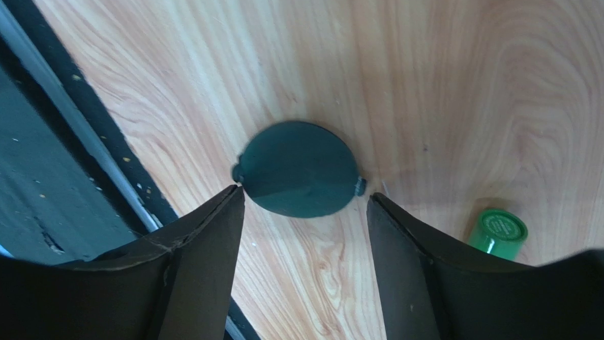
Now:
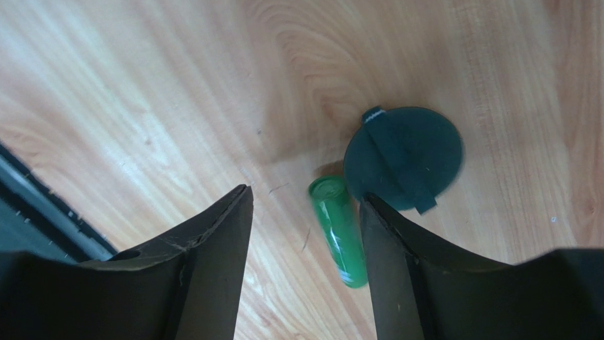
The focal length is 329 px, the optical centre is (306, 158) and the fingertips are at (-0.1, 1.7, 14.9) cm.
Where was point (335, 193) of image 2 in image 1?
[510, 235]
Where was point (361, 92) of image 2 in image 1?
[573, 130]
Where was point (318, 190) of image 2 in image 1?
[487, 223]
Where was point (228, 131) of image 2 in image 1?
[389, 140]
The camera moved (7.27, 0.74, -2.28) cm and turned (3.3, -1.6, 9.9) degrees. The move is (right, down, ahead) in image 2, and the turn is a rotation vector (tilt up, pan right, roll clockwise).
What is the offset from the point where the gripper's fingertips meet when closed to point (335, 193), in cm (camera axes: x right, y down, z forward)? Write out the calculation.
In image 1: (510, 235)
Lens distortion: small
With the camera's turn undone = (510, 235) rotated by (-3.3, 1.6, -9.9) degrees = (538, 218)
Shift in x = 538 − 335 = 203 px
Pixels from centre = 538 − 306 = 232 px
Depth = (focal length × move right − pixels from centre × move ahead) ÷ shift = (329 × 7.27 − 232 × (-2.28)) ÷ 203 = (2391.83 − (-528.96)) ÷ 203 = 2920.79 ÷ 203 = 14.4 cm
Right of the camera = (x − centre x) × depth ÷ focal length = (335 − 306) × 14.4 ÷ 329 = 1.3 cm
Down from the camera = (y − centre y) × depth ÷ focal length = (193 − 158) × 14.4 ÷ 329 = 1.5 cm
From the fingertips = (right, down, depth) − fingertips = (1.3, 1.5, 14.4) − (-0.1, 1.7, 14.9) = (1.4, -0.2, -0.5) cm
Between the fingers? yes
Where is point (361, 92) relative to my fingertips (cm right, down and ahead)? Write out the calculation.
In image 1: (573, 130)
Lens distortion: small
With the camera's turn undone = (573, 130) rotated by (-3.3, 1.6, -9.9) degrees = (579, 102)
Shift in x = 579 − 361 = 218 px
Pixels from centre = 579 − 306 = 273 px
Depth = (focal length × move right − pixels from centre × move ahead) ÷ shift = (329 × 7.27 − 273 × (-2.28)) ÷ 218 = (2391.83 − (-622.44)) ÷ 218 = 3014.27 ÷ 218 = 13.8 cm
Right of the camera = (x − centre x) × depth ÷ focal length = (361 − 306) × 13.8 ÷ 329 = 2.3 cm
Down from the camera = (y − centre y) × depth ÷ focal length = (92 − 158) × 13.8 ÷ 329 = -2.8 cm
From the fingertips = (right, down, depth) − fingertips = (2.3, -2.8, 13.8) − (-0.1, 1.7, 14.9) = (2.4, -4.5, -1.1) cm
Between the fingers? no
